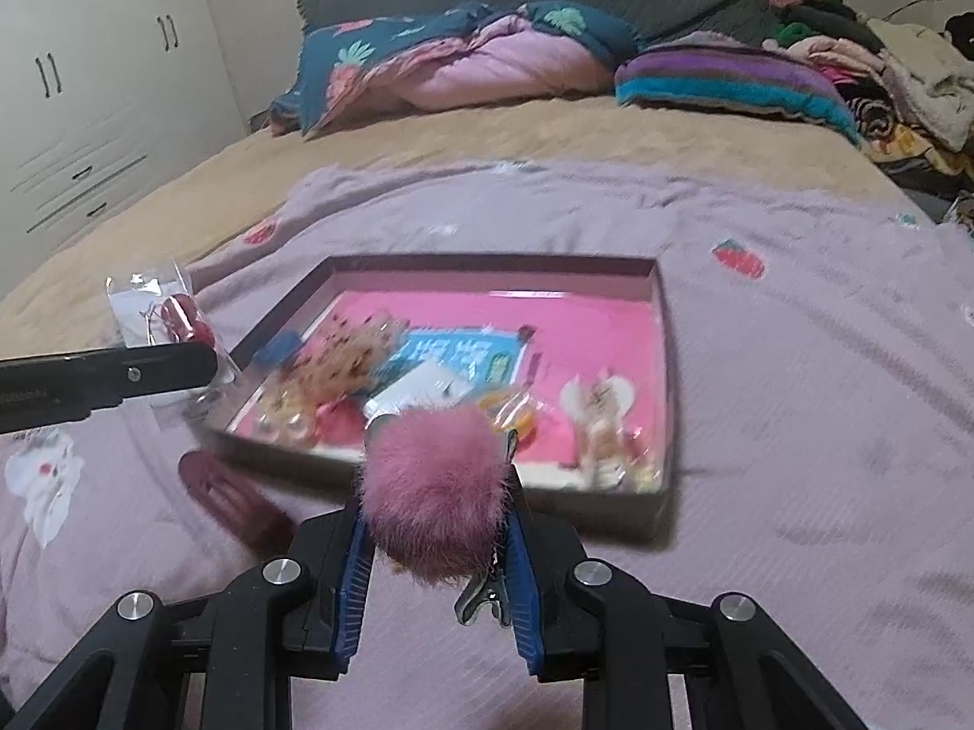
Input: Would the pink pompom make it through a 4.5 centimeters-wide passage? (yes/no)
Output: Yes.
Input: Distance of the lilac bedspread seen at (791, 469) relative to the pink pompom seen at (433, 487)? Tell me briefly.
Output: Around 24 centimeters, point to point.
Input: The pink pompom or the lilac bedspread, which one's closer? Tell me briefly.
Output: Going with the pink pompom.
